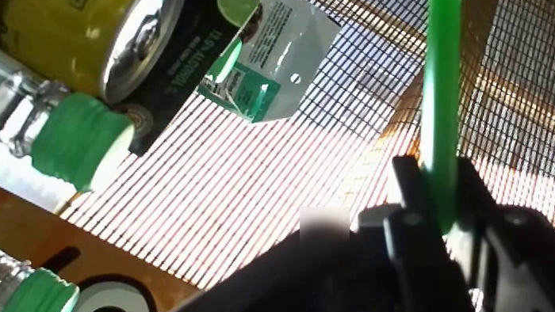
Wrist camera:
How far away from the viewer does the spot at (342, 97) sit? Answer: around 5.6 feet
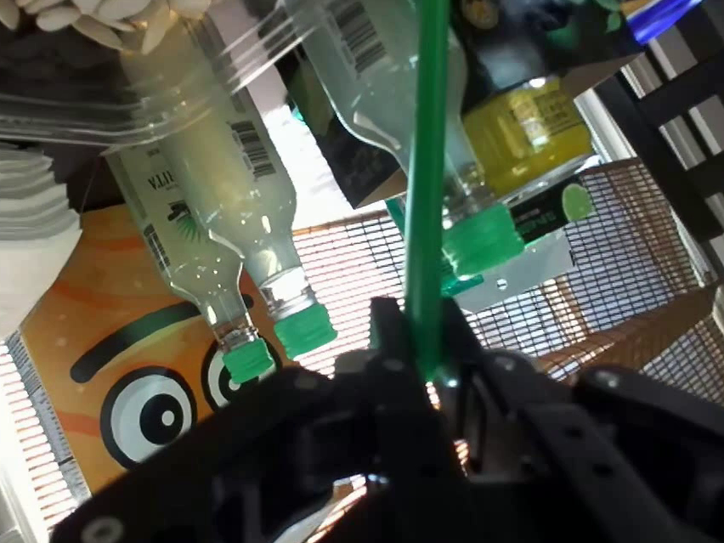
How far away from the viewer does the spot at (255, 517) sit? Answer: around 0.3 feet
